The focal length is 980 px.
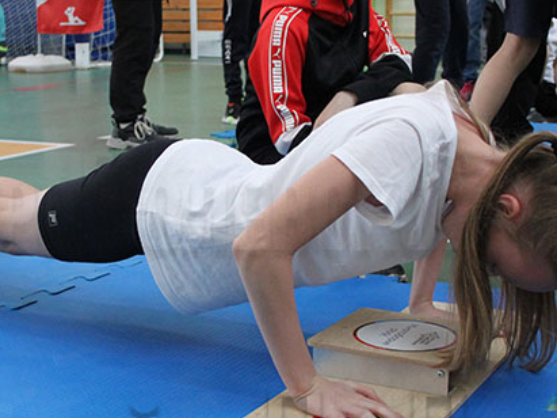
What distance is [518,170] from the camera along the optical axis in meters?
1.40

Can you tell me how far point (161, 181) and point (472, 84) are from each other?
13.3ft

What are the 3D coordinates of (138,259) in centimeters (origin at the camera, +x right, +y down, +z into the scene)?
(-34, 12, 239)

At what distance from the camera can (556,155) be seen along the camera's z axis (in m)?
1.41

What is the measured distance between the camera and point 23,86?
7408mm

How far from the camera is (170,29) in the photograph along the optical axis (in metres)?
11.2

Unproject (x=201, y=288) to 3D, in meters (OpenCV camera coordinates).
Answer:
(-0.13, 0.14, 1.67)

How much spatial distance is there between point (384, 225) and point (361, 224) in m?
0.10

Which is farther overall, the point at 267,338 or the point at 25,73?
the point at 25,73

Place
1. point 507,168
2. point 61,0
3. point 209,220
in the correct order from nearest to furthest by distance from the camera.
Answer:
point 507,168 → point 209,220 → point 61,0

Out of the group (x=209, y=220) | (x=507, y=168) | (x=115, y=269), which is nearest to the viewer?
(x=507, y=168)

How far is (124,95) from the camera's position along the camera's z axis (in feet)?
14.0

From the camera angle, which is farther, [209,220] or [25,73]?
[25,73]

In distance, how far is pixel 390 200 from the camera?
4.47 feet

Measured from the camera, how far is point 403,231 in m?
1.52

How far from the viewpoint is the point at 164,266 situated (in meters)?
1.69

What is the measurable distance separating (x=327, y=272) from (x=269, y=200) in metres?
0.15

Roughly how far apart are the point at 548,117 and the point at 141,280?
318 centimetres

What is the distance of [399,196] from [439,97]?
10.3 inches

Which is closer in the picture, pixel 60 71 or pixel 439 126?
pixel 439 126

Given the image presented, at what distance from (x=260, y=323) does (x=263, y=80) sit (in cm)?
105

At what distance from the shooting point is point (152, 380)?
5.17ft

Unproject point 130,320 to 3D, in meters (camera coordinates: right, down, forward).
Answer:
(-0.29, 0.22, 1.90)
